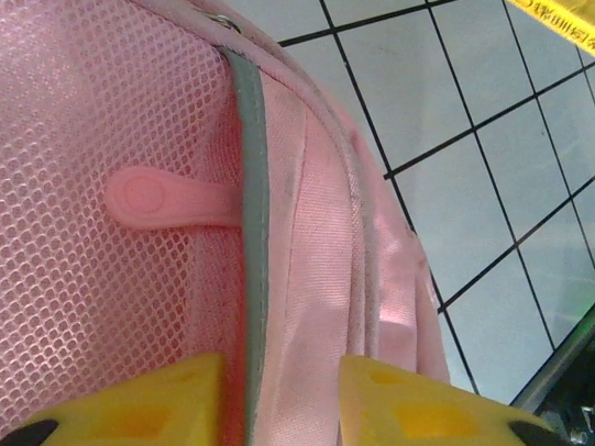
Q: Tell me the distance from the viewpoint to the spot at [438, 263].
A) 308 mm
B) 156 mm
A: A)
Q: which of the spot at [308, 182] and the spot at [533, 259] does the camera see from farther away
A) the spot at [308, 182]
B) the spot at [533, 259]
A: B)
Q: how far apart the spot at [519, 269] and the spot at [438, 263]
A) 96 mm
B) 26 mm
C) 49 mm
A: A)
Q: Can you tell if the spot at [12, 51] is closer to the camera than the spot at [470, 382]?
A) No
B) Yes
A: B)
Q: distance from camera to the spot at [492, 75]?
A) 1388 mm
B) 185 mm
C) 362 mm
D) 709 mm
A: C)
